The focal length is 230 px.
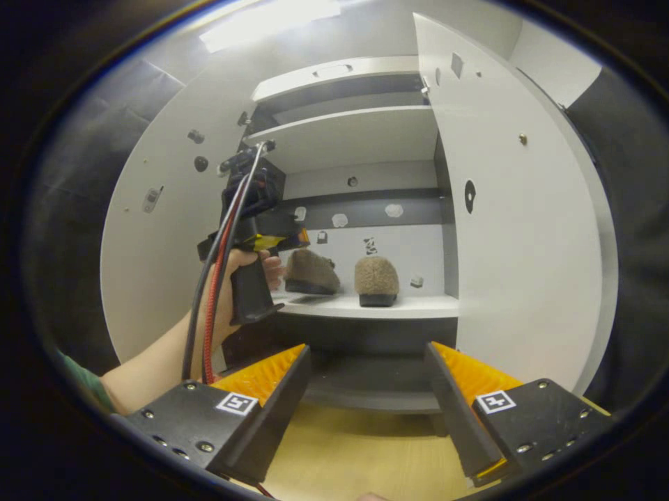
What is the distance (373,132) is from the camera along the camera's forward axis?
477 mm

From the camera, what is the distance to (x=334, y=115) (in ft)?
1.41

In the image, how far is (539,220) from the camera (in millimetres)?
87

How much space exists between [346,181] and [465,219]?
1.564 ft

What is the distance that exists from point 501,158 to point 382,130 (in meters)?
0.43

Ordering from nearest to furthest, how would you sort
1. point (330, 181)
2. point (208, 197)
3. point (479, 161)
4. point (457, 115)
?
point (479, 161) < point (457, 115) < point (208, 197) < point (330, 181)

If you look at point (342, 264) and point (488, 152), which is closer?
point (488, 152)

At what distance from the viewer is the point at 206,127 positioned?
0.36 metres

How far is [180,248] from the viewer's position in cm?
34.3

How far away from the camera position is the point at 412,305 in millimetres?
337

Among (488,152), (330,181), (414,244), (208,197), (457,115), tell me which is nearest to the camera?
(488,152)

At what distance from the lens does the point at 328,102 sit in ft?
1.74

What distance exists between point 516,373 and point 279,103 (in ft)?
2.63

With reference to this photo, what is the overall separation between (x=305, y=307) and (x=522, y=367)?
30.3cm

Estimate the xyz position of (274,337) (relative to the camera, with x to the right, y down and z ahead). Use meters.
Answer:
(-0.189, 0.290, 0.608)

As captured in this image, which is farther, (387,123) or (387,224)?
(387,224)

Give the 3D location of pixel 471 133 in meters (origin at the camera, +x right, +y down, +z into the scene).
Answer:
(0.138, -0.146, 0.173)

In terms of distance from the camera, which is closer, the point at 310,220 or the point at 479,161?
the point at 479,161

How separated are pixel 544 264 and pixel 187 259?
0.48 m

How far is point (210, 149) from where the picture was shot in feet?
1.27

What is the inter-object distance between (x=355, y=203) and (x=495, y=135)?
0.52m

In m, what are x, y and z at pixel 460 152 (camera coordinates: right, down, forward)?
(0.154, -0.145, 0.226)

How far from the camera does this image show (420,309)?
0.935 ft
